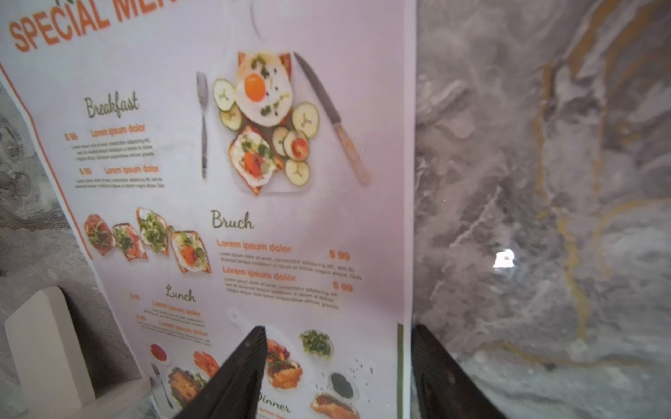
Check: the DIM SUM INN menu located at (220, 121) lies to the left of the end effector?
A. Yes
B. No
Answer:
A. Yes
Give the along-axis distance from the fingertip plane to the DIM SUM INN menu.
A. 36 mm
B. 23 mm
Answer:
A. 36 mm
